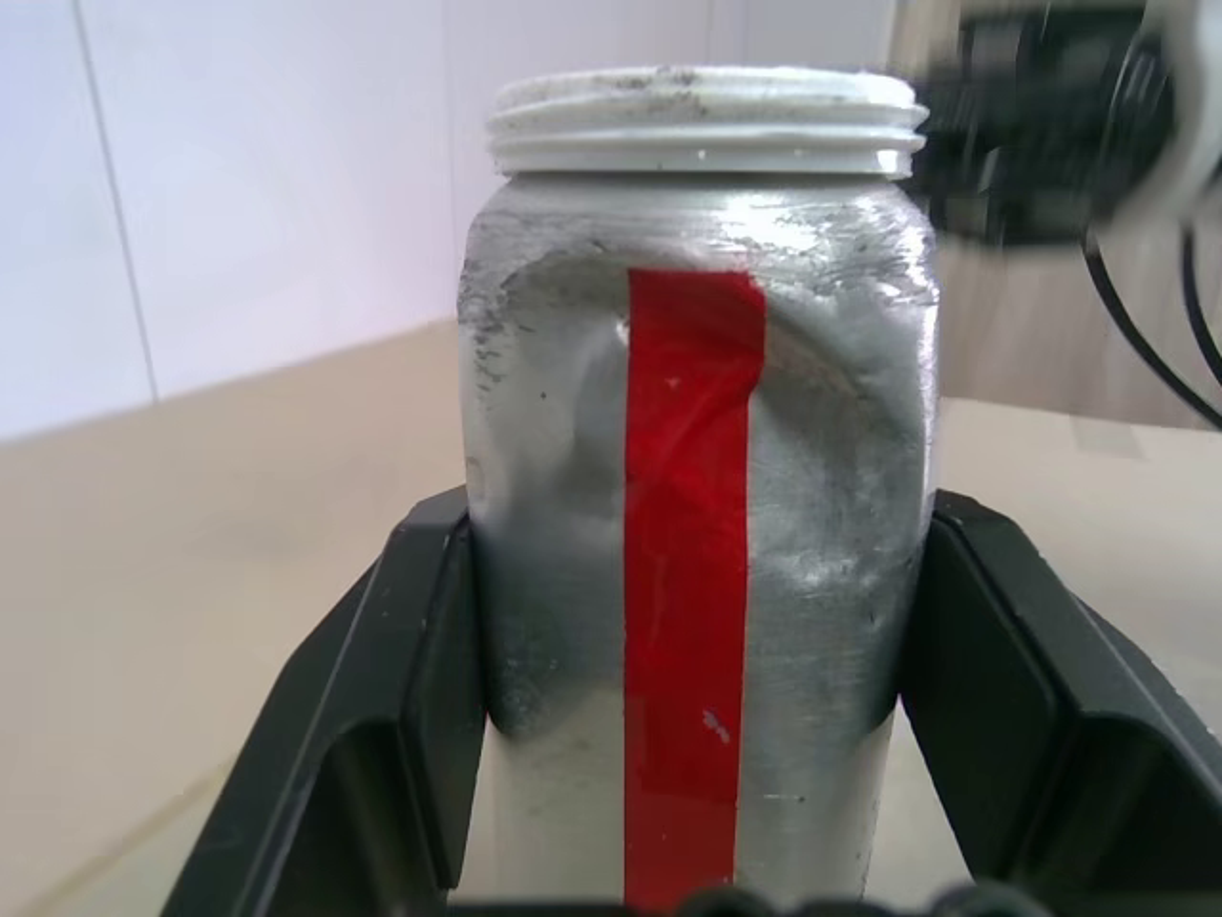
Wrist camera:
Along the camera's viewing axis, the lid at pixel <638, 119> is 0.063 meters out.
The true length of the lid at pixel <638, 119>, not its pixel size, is 0.040 meters.
